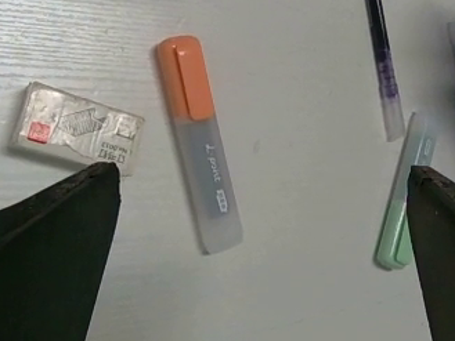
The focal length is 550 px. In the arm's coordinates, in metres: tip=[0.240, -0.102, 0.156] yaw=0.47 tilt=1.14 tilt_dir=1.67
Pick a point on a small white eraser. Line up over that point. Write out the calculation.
Small white eraser: at (64, 124)
Spot straight below the gripper: (81, 178)
Offset right in the picture ≈ -0.015 m
Offset up in the picture ≈ 0.024 m
Picture right, in the arm's axes = (cos(yaw), sin(yaw)) = (cos(0.47), sin(0.47)) = (0.892, 0.453)
Picture up, in the arm's axes = (-sin(yaw), cos(yaw)) = (-0.453, 0.892)
Move = offset right × picture right + offset up × picture up = -0.015 × (0.892, 0.453) + 0.024 × (-0.453, 0.892) = (-0.024, 0.015) m
New position = tip + move = (0.240, -0.102) + (-0.024, 0.015) = (0.216, -0.087) m
Distance to move = √((-0.024)² + 0.015²) = 0.028 m
Lined up to begin with (within 0.02 m)? 0.028 ≥ 0.02, so no
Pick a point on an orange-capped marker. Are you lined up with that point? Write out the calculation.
Orange-capped marker: at (181, 55)
Spot straight below the gripper: (81, 178)
Offset right in the picture ≈ 0.044 m
Offset up in the picture ≈ 0.064 m
Picture right, in the arm's axes = (cos(yaw), sin(yaw)) = (cos(0.47), sin(0.47)) = (0.892, 0.453)
Picture up, in the arm's axes = (-sin(yaw), cos(yaw)) = (-0.453, 0.892)
Move = offset right × picture right + offset up × picture up = 0.044 × (0.892, 0.453) + 0.064 × (-0.453, 0.892) = (0.010, 0.077) m
New position = tip + move = (0.240, -0.102) + (0.010, 0.077) = (0.250, -0.025) m
Distance to move = √(0.010² + 0.077²) = 0.078 m
Lined up (within 0.02 m)? 0.078 ≥ 0.02, so no
